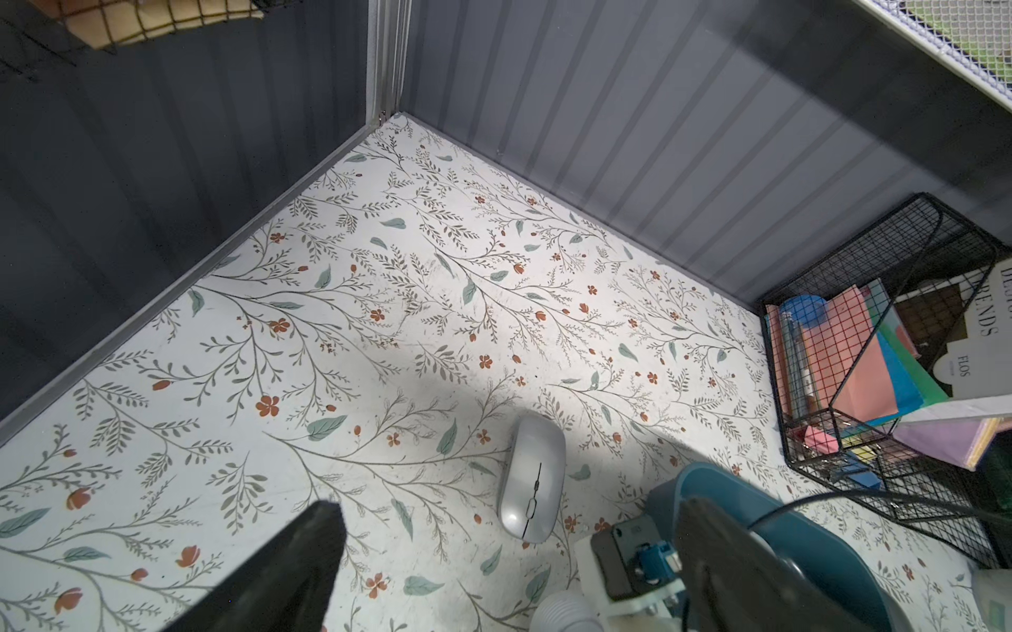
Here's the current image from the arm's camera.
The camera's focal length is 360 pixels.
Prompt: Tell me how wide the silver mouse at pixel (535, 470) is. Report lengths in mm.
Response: 55 millimeters

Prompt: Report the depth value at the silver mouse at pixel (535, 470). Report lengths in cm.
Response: 33.4 centimeters

